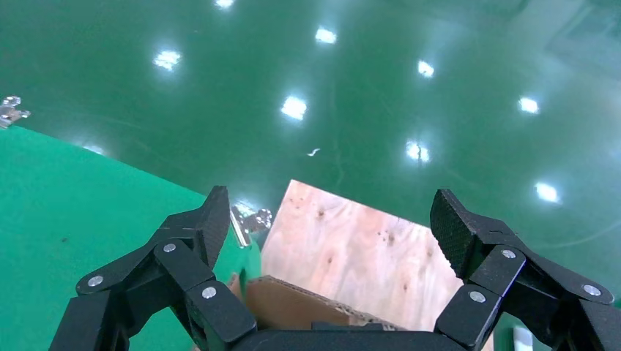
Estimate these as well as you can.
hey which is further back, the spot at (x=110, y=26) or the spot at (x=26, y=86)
The farther one is the spot at (x=110, y=26).

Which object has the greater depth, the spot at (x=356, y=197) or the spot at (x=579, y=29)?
I think the spot at (x=579, y=29).

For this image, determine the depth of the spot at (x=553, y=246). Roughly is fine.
Estimated at 62 cm.

